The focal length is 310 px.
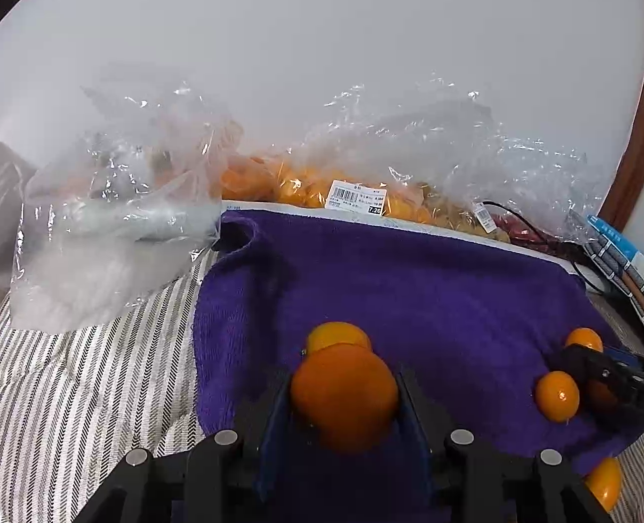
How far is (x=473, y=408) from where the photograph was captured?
0.496 feet

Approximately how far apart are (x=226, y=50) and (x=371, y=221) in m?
0.265

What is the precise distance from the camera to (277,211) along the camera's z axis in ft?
0.765

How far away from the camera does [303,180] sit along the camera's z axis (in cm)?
31.5

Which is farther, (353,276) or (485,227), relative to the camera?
(485,227)

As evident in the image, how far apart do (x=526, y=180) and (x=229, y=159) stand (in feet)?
1.311

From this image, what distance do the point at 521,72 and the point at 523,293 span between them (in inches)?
13.58

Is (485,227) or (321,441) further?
(485,227)

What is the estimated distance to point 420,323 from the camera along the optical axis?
0.204m

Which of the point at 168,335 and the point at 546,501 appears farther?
the point at 168,335

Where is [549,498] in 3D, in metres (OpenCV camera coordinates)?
(0.052, 0.052, 0.039)

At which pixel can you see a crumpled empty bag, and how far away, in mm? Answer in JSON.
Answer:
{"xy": [113, 234], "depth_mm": 163}

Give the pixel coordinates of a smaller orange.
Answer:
[338, 337]

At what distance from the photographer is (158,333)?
0.545 ft

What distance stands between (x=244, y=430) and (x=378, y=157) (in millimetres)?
329

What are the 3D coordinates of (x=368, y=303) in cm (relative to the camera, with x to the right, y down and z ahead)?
(3.3, 2.9, 21.2)

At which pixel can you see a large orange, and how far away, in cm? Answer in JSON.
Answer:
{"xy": [344, 396], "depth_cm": 9.4}

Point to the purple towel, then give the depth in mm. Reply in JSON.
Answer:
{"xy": [396, 292], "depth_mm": 226}

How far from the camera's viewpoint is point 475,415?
0.483ft

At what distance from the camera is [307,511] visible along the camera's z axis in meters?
0.098

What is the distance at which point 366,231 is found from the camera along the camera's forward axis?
0.782ft
